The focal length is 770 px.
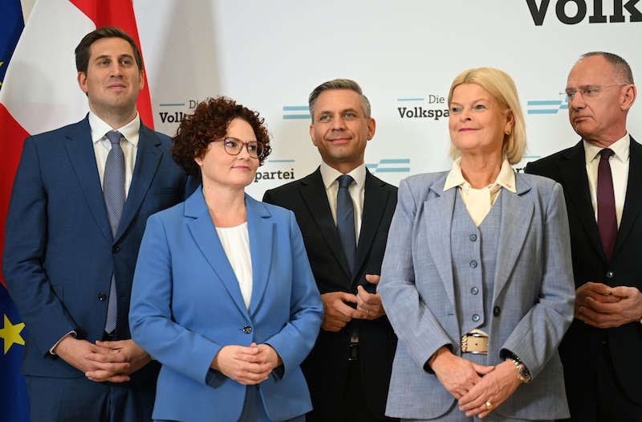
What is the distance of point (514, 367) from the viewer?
2.56 metres

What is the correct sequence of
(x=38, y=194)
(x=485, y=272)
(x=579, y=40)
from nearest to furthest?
(x=485, y=272)
(x=38, y=194)
(x=579, y=40)

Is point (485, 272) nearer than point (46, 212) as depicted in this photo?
Yes

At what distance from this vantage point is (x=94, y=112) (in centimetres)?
342

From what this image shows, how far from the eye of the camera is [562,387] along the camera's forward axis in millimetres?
2721

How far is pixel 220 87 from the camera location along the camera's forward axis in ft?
14.3

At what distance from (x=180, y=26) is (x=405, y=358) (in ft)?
8.25

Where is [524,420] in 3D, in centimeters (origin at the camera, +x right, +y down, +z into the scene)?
(70, 72, 265)

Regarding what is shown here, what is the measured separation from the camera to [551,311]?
2686mm

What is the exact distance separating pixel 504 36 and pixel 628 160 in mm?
1169

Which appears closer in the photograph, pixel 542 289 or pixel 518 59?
pixel 542 289

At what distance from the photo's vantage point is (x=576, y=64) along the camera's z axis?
382cm

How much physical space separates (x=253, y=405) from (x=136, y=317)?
511 mm

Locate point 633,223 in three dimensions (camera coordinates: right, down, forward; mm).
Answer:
(1355, 56, 3346)

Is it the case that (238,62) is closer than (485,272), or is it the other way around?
(485,272)

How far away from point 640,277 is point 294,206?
1.54 metres

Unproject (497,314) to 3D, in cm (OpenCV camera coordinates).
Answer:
(60, 36, 265)

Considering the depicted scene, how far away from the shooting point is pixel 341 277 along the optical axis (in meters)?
3.33

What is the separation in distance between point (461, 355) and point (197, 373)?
895 mm

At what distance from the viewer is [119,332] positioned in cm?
313

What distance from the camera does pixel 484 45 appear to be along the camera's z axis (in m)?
4.37

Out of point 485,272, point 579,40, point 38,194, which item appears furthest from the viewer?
point 579,40

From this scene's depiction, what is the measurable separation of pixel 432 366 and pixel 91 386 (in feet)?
4.55
